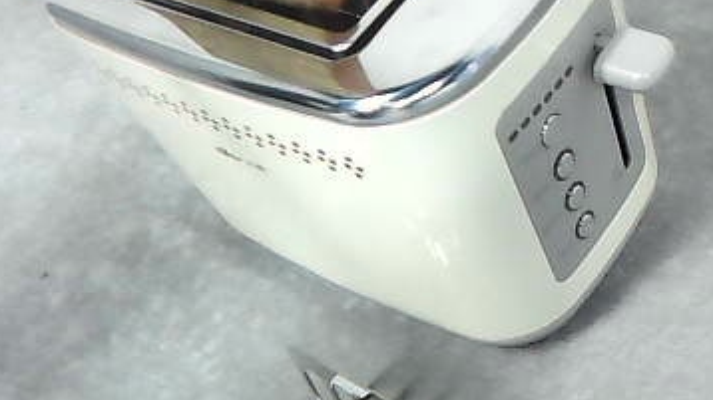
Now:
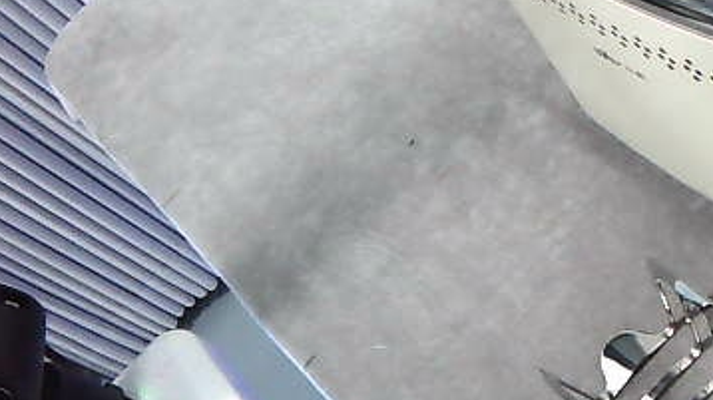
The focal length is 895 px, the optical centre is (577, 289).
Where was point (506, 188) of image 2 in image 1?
[152, 309]
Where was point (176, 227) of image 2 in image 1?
out of view
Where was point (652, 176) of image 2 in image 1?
[304, 282]
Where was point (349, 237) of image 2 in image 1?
out of view
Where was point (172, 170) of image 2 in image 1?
out of view
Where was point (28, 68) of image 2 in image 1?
out of view
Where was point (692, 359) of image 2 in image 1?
out of view
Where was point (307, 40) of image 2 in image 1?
out of view
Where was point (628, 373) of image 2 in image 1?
out of view
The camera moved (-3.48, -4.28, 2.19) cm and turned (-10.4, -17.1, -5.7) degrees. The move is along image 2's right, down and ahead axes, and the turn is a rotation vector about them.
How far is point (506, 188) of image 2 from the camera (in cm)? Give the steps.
In image 1: (152, 309)
Lens distortion: small
Corrected for the turn = (152, 309) rotated by (10.4, 17.1, 5.7) degrees = (451, 123)
Parallax in y = 123 - 188 = -65 px
Pixels from centre = 123 - 289 = -166 px
Depth = (focal length * move down - pixels from centre * move ahead) / parallax = (895 * (-4.28) - (-166) * 2.19) / (-65) = (-3830.6 - (-363.54)) / (-65) = -3467.06 / (-65) = 53.3 cm
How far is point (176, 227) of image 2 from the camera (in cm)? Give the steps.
In image 1: out of view, so can't triangulate
Depth ~ 64.9 cm
